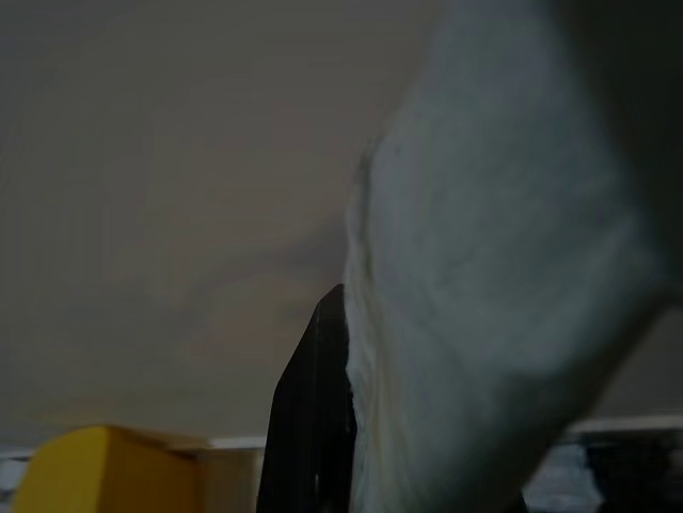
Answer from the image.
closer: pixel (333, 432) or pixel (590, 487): pixel (333, 432)
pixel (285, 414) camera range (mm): 69
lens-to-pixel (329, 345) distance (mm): 75
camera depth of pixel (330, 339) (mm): 76
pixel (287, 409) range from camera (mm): 69
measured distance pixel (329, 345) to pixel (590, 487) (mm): 730
